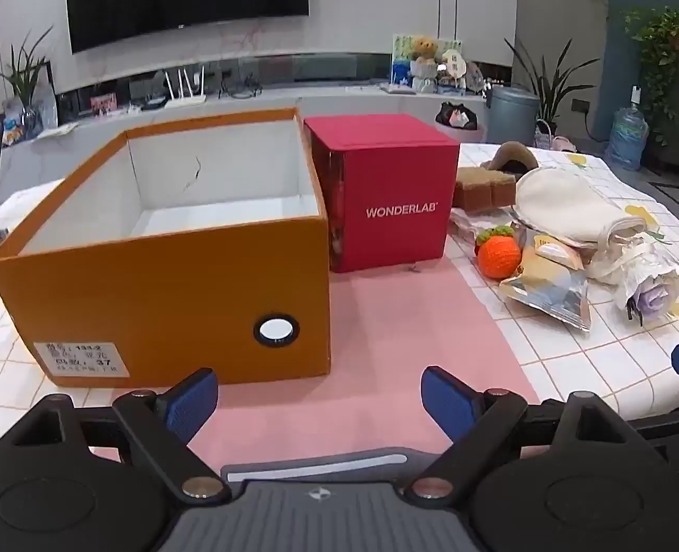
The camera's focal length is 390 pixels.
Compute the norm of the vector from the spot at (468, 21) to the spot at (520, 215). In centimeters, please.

about 181 centimeters

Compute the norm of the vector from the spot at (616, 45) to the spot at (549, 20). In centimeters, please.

about 60 centimeters

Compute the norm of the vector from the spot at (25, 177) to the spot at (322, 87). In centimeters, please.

about 157 centimeters

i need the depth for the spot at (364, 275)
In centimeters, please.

about 37 centimeters

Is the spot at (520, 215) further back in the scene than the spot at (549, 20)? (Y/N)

N

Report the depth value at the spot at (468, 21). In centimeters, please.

about 163 centimeters

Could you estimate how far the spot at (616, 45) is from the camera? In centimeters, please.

about 171 centimeters

